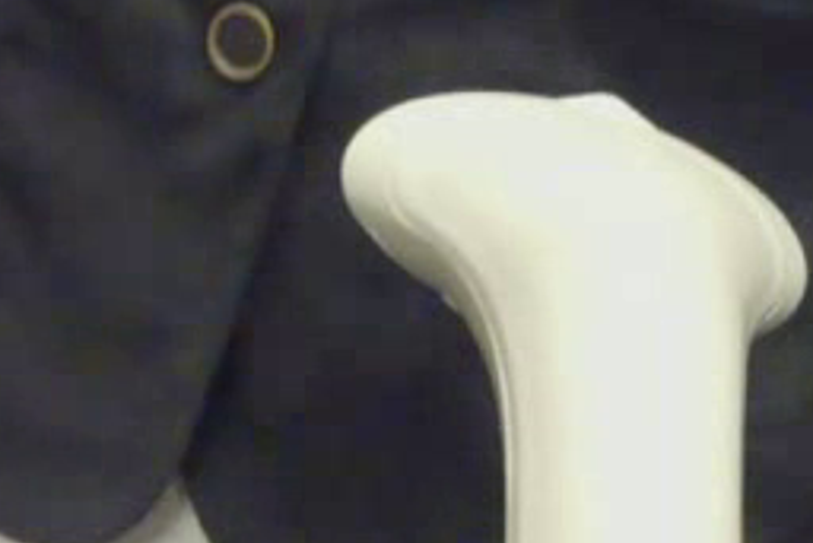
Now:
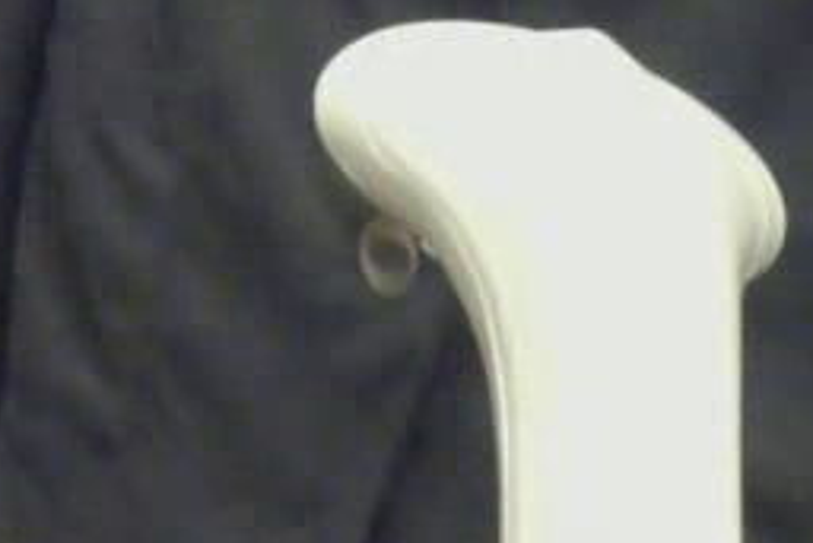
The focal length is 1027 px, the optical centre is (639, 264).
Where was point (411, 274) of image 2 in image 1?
[262, 66]
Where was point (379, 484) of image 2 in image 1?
[226, 314]
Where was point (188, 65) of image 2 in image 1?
out of view
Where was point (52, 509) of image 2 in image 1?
out of view
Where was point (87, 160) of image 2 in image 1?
out of view
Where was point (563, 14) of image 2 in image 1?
out of view
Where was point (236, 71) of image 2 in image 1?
out of view
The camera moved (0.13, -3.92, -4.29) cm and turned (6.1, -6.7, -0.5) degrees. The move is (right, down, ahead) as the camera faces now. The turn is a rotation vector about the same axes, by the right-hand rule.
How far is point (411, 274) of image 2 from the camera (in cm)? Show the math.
In image 1: (262, 66)
Lens distortion: too large to triangulate
Estimated depth: about 33.1 cm
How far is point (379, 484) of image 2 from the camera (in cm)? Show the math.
In image 1: (226, 314)
Lens distortion: too large to triangulate
Estimated depth: about 33.2 cm
